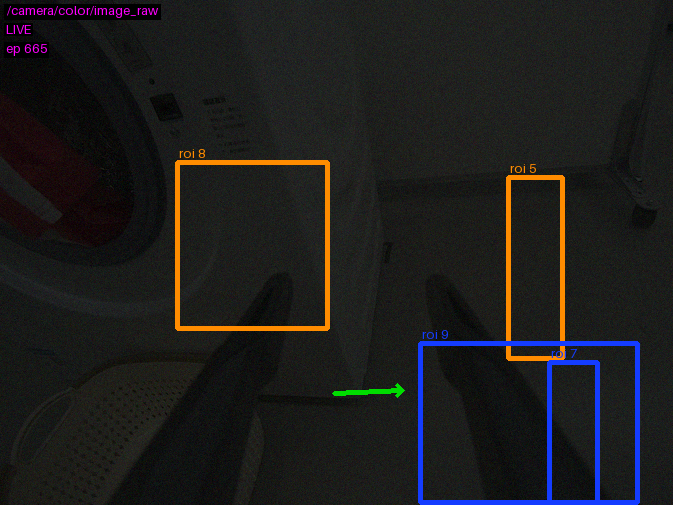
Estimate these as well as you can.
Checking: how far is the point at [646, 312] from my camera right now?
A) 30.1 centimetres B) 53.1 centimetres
B
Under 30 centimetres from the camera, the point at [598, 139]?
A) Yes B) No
B
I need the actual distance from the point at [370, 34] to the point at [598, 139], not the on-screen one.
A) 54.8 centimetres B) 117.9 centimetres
A
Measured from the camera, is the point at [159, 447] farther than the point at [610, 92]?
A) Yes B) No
B
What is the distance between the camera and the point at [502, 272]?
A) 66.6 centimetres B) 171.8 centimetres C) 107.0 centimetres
A
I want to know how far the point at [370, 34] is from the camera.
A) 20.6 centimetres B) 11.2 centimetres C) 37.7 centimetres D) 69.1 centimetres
D
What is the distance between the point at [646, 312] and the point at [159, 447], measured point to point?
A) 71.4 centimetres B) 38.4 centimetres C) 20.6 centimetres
A
